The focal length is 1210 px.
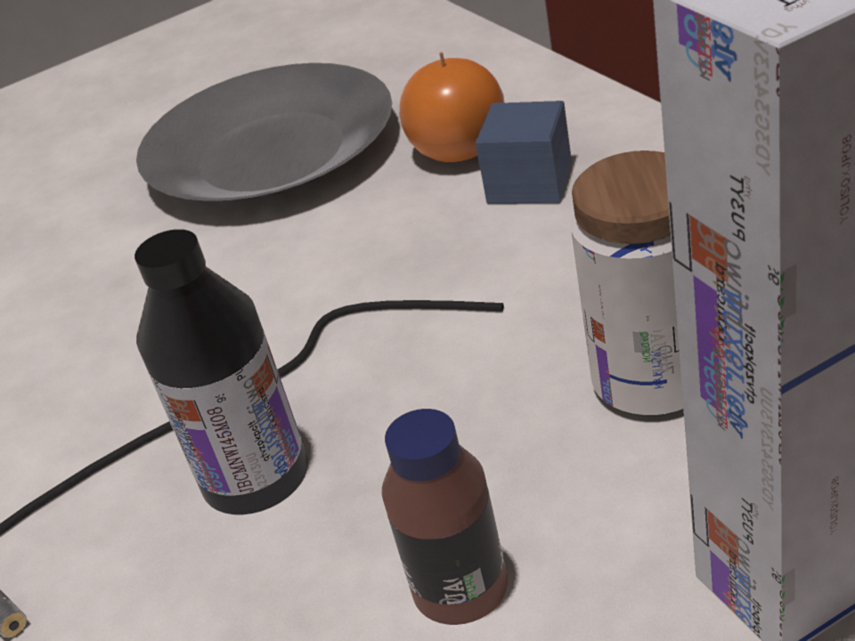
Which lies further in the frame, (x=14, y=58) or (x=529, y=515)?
(x=14, y=58)

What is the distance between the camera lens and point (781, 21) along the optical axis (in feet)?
1.113

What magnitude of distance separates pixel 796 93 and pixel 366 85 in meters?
0.618

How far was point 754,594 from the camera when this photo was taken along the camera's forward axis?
49.7cm

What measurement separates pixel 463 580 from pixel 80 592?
0.206 m

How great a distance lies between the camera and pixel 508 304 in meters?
0.720

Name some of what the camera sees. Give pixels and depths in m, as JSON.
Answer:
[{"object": "plate", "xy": [264, 132], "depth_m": 0.938}, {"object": "block", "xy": [525, 152], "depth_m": 0.774}]

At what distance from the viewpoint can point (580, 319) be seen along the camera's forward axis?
69.8cm

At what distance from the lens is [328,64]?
3.157 ft

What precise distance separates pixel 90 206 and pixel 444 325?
0.337 meters

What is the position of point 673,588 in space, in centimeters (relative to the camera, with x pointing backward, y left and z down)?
(-54.0, -11.0, 12.0)

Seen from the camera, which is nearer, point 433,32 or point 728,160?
point 728,160

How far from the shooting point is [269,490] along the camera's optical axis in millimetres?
619

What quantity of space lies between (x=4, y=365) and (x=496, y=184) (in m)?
0.338

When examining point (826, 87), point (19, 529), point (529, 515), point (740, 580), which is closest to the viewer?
point (826, 87)

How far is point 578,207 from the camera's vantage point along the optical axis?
0.565 metres

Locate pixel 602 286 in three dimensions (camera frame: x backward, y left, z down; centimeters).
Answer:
(-57.7, -8.4, -1.6)

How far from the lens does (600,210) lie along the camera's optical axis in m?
0.557
